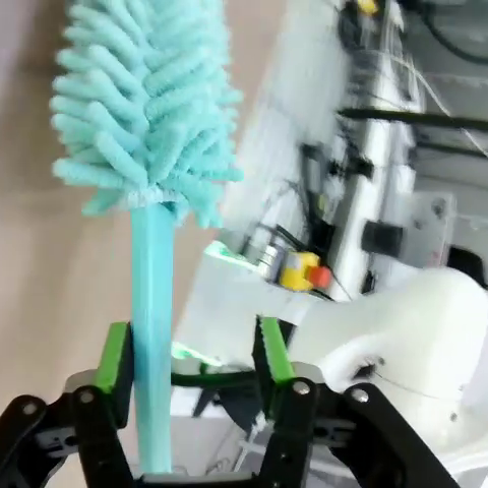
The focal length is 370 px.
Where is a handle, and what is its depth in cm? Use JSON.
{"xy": [151, 325], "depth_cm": 14.1}
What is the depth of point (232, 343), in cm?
45.7
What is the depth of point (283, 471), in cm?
7.4
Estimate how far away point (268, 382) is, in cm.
11.5
